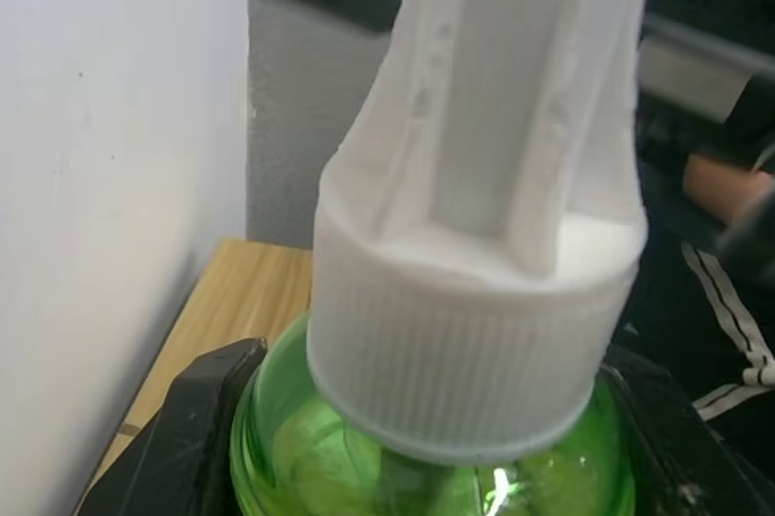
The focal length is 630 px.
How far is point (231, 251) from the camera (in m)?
0.577
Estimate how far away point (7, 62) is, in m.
0.281
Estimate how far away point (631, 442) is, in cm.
6.8
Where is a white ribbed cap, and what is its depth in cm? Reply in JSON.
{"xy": [480, 221], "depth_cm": 5.4}
